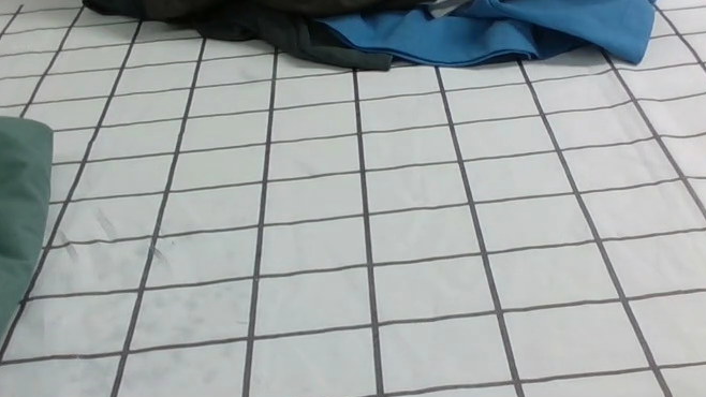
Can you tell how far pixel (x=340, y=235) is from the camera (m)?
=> It's roughly 0.427 meters from the lens.
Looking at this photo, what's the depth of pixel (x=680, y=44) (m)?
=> Approximately 0.558 meters.
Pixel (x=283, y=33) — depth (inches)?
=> Estimated at 24.1 inches.
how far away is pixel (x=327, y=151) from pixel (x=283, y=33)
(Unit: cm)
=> That's roughly 14.4 centimeters.
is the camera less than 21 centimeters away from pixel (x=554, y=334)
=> No
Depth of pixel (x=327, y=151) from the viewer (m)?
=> It's roughly 0.495 meters from the lens.
